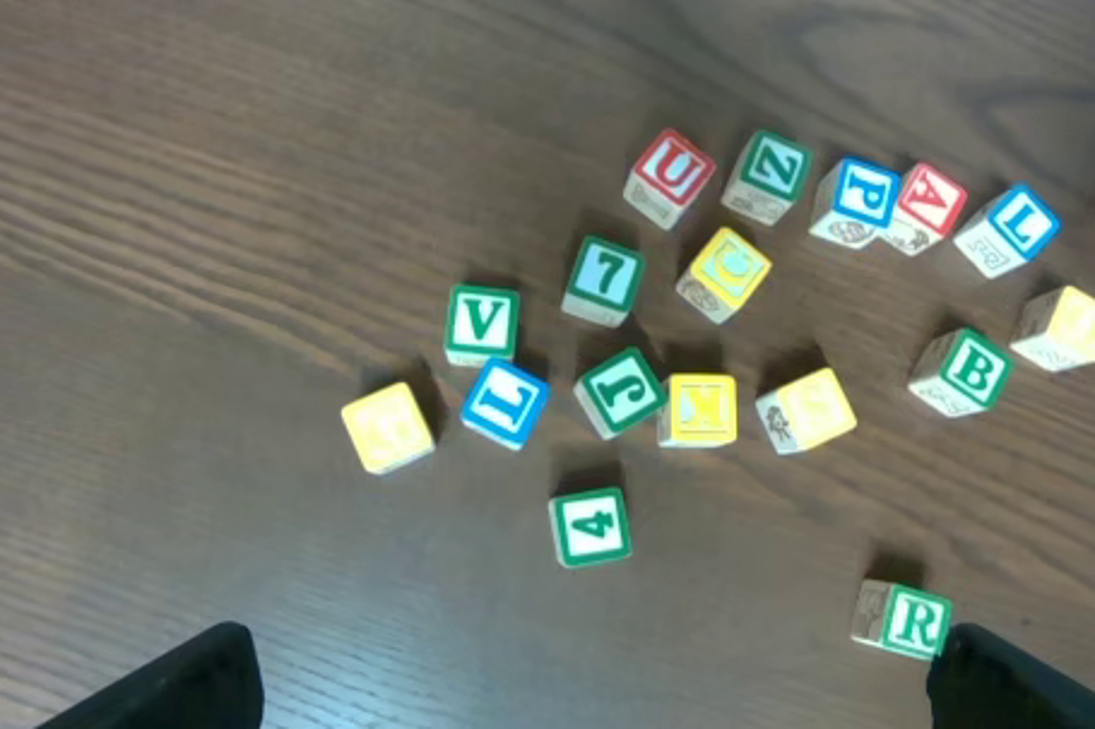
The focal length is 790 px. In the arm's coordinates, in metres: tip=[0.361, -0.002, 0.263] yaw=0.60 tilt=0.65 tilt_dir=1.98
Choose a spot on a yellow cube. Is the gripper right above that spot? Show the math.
Yellow cube: pixel (699, 424)
Spot straight below the gripper: (500, 570)
Gap right in the image: about 0.085 m
Gap up in the image: about 0.066 m
Image right, in the arm's axes = (cos(yaw), sin(yaw)) = (cos(0.60), sin(0.60)) = (0.825, 0.565)
Image up, in the arm's axes = (-sin(yaw), cos(yaw)) = (-0.565, 0.825)
Move = gap right * image right + gap up * image up = 0.085 * (0.825, 0.565) + 0.066 * (-0.565, 0.825) = (0.033, 0.102) m
Goal = tip + move = (0.361, -0.002) + (0.033, 0.102) = (0.394, 0.100) m
Distance to move = sqrt(0.033^2 + 0.102^2) = 0.107 m
Lined up (within 0.02 m)? 0.107 >= 0.02, so no
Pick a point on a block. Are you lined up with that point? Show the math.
Block: pixel (383, 419)
Spot straight below the gripper: (500, 570)
Gap right in the image: about -0.052 m
Gap up in the image: about 0.064 m
Image right, in the arm's axes = (cos(yaw), sin(yaw)) = (cos(0.60), sin(0.60)) = (0.825, 0.565)
Image up, in the arm's axes = (-sin(yaw), cos(yaw)) = (-0.565, 0.825)
Move = gap right * image right + gap up * image up = -0.052 * (0.825, 0.565) + 0.064 * (-0.565, 0.825) = (-0.079, 0.023) m
Goal = tip + move = (0.361, -0.002) + (-0.079, 0.023) = (0.282, 0.021) m
Distance to move = sqrt((-0.079)^2 + 0.023^2) = 0.082 m
Lined up (within 0.02 m)? 0.082 >= 0.02, so no
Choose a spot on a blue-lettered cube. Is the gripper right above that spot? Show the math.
Blue-lettered cube: pixel (506, 400)
Spot straight below the gripper: (500, 570)
Gap right in the image: about -0.001 m
Gap up in the image: about 0.073 m
Image right, in the arm's axes = (cos(yaw), sin(yaw)) = (cos(0.60), sin(0.60)) = (0.825, 0.565)
Image up, in the arm's axes = (-sin(yaw), cos(yaw)) = (-0.565, 0.825)
Move = gap right * image right + gap up * image up = -0.001 * (0.825, 0.565) + 0.073 * (-0.565, 0.825) = (-0.042, 0.060) m
Goal = tip + move = (0.361, -0.002) + (-0.042, 0.060) = (0.319, 0.058) m
Distance to move = sqrt((-0.042)^2 + 0.060^2) = 0.073 m
Lined up (within 0.02 m)? 0.073 >= 0.02, so no
